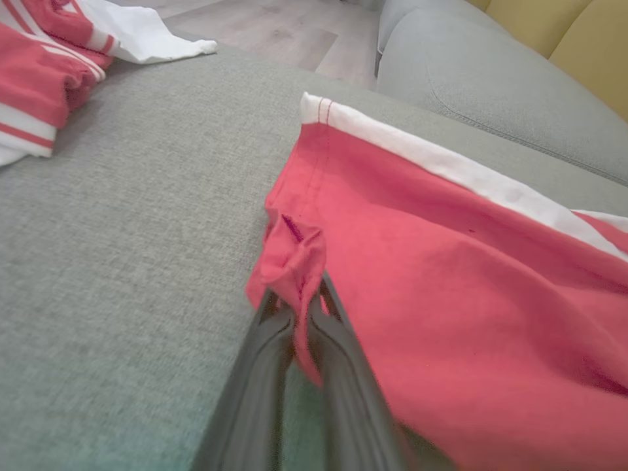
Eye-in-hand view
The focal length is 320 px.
The actual distance between pixel x=415, y=23 and pixel x=193, y=344 is close to 1.241 metres.
The estimated depth of pixel x=90, y=118 from the camera is 0.167 metres.
The segment joining pixel x=290, y=182 and pixel x=221, y=124 has a length of 0.069 metres.
From the viewpoint of this photo, pixel x=193, y=344 is 0.103 metres away.
The difference in camera distance, pixel x=415, y=23 minus pixel x=221, y=124, is 0.858 metres.
